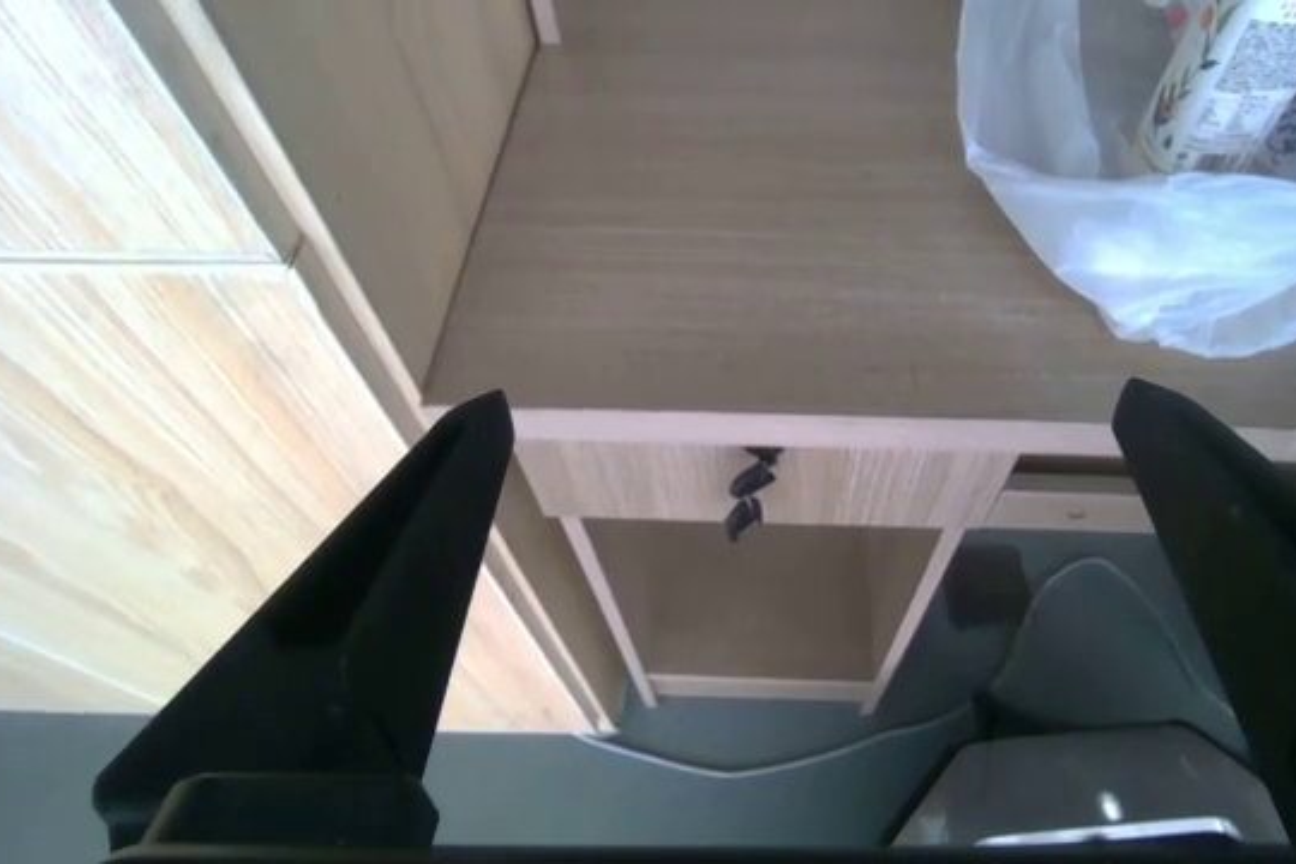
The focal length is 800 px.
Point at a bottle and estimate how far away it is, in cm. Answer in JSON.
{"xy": [1251, 49], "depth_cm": 40.8}
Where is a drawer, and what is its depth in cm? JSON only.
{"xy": [601, 481], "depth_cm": 48.4}
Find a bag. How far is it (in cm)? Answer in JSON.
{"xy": [1220, 260], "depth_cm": 37.3}
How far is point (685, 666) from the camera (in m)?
0.923
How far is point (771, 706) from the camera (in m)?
1.019
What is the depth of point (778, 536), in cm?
101.6
